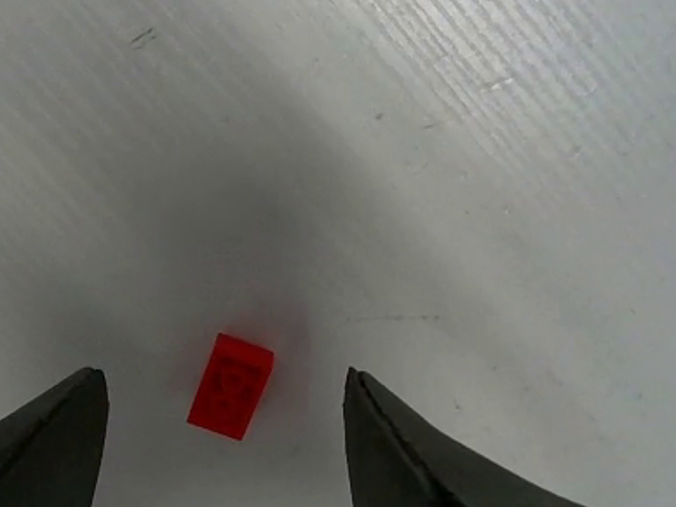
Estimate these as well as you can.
### What's the distance from my viewpoint to the point at (x=93, y=147), in mm? Use a full sentence.
The point at (x=93, y=147) is at a depth of 164 mm.

### How much distance separates the camera from the point at (x=222, y=302), in mm? Use a full sentence.
In this image, the depth of the point at (x=222, y=302) is roughly 177 mm.

### The point at (x=659, y=72) is how far from the camera, in mm? Use a full sentence.
The point at (x=659, y=72) is at a depth of 168 mm.

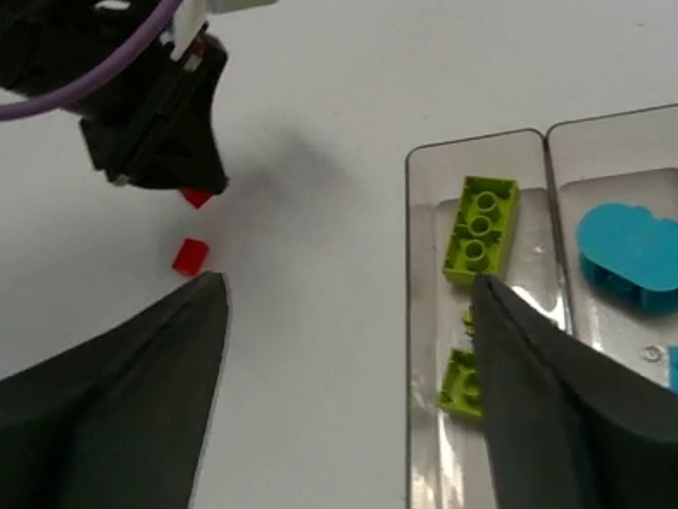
### What's the distance from my viewpoint to the point at (x=92, y=289), in mm? Use a full sentence.
The point at (x=92, y=289) is at a depth of 505 mm.

### How much distance separates the camera from the point at (x=282, y=94), in mm? Use a full sentence.
In this image, the depth of the point at (x=282, y=94) is roughly 529 mm.

### The point at (x=4, y=375) is how far from the camera, in mm? Use a full sentence.
The point at (x=4, y=375) is at a depth of 498 mm.

